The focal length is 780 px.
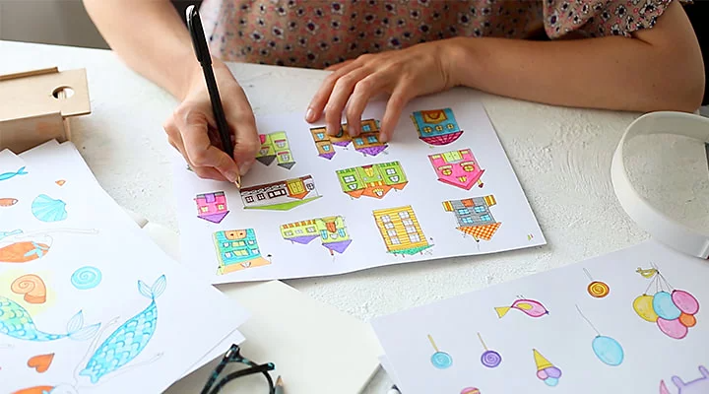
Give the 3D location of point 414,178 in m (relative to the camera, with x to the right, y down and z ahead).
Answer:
(0.06, -0.02, 0.75)

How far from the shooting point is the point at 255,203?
72 centimetres

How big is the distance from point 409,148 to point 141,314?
32cm

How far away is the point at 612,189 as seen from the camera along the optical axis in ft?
2.50

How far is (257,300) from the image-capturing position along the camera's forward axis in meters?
0.64

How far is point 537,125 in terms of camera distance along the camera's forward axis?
2.70ft

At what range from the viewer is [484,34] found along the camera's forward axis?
1.03 m

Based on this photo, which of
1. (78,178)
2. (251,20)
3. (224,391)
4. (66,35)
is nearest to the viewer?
(224,391)

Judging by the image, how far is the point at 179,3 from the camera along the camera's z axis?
1282mm

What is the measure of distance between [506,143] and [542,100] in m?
0.08

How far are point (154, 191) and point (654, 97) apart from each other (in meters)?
0.54

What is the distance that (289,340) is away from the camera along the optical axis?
618 mm

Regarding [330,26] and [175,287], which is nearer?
[175,287]

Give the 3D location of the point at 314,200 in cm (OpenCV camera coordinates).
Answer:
(-4, 0, 73)

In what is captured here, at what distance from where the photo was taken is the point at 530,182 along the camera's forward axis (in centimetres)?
76

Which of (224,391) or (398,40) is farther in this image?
(398,40)

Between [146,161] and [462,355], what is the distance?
0.36 meters

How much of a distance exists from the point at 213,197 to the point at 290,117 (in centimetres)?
14

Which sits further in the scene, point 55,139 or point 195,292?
point 55,139

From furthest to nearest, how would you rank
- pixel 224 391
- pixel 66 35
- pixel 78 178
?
pixel 66 35 → pixel 78 178 → pixel 224 391

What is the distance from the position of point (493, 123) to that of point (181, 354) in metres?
0.42

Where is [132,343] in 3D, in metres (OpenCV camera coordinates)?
(-0.17, 0.11, 0.59)

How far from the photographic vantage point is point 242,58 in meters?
1.02
